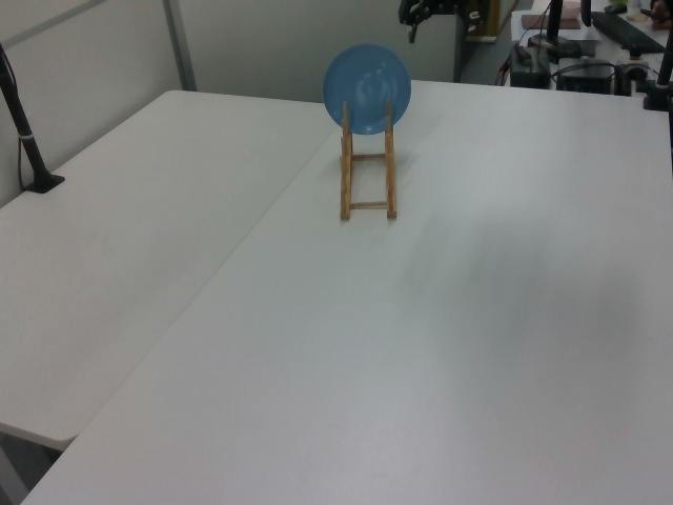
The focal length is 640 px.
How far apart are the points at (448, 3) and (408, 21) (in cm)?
7.4
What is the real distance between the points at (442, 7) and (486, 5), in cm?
7.8
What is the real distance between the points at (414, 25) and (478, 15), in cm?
11.2
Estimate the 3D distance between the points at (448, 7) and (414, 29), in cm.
6.9
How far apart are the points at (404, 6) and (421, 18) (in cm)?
3.6
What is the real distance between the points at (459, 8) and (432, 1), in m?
0.047
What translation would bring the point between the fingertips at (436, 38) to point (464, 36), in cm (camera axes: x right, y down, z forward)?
4.7, 0.1, -1.5
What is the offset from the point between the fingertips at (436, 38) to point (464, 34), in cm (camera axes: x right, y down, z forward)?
4.6, -0.2, -1.7
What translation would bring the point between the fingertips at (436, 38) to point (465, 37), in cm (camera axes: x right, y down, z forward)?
4.9, 0.2, -1.3
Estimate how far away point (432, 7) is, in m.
1.083
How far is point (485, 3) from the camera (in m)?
1.087
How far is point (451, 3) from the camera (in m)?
1.083
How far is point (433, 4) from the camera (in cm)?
108.2
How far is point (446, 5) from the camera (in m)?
1.086
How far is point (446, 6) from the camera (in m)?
1.088
